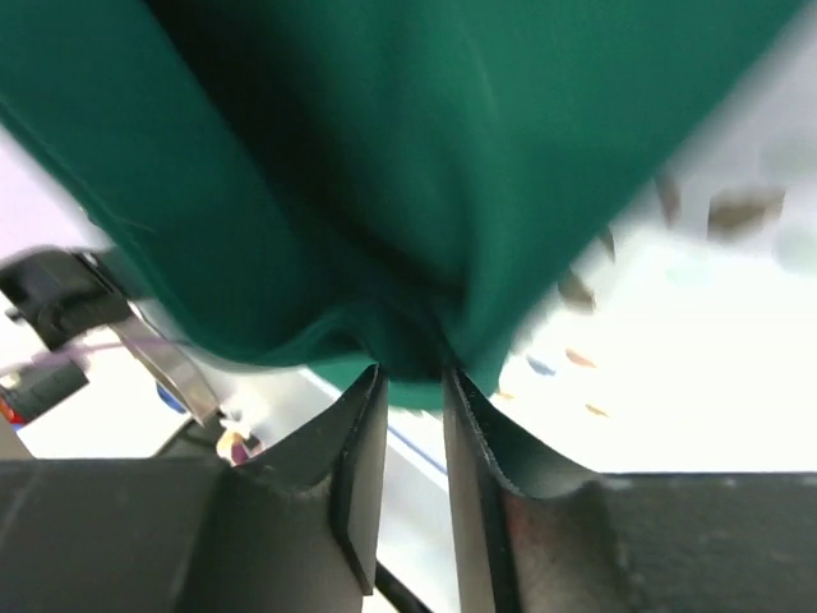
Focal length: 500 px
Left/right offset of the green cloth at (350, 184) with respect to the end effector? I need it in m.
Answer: Left: 0.020 meters.
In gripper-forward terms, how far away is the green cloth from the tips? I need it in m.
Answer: 0.049 meters.
